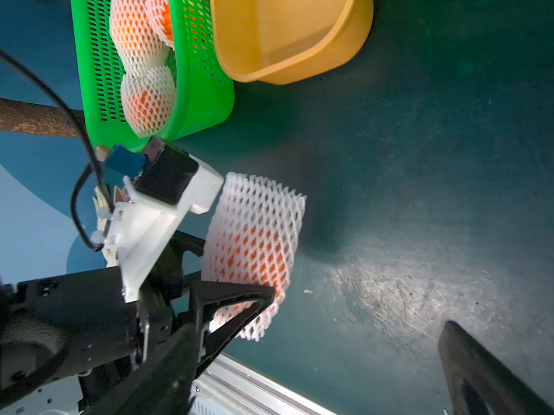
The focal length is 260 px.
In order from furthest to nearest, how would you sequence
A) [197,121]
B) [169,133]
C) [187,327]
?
[197,121]
[169,133]
[187,327]

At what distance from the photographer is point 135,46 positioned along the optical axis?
0.386 meters

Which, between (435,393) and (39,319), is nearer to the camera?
(39,319)

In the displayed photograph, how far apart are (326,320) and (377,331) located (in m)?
0.061

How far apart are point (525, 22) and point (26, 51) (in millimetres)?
904

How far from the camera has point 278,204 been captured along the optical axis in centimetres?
24.3

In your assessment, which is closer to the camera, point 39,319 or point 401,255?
point 39,319

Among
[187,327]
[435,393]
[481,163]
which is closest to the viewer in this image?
[187,327]

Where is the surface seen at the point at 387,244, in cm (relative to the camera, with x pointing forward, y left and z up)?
(24.2, -11.0, -3.3)

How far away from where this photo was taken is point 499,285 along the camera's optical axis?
185 millimetres

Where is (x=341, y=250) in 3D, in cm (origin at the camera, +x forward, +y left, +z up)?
(27.7, -7.2, -4.3)

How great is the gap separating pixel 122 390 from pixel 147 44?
0.435m

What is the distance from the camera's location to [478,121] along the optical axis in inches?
7.19

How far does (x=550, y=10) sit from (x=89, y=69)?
21.92 inches

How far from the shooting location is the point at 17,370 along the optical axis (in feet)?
0.568

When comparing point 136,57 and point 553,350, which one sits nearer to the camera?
point 553,350

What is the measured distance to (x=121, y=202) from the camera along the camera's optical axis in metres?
0.186

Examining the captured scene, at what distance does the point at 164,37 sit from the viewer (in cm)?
33.1

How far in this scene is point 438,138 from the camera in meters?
0.203

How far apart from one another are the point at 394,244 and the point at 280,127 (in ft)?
0.601

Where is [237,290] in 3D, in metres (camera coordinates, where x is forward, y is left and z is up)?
(0.215, 0.030, -0.061)

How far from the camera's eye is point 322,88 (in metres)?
0.273

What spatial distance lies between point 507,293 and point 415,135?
14.2cm
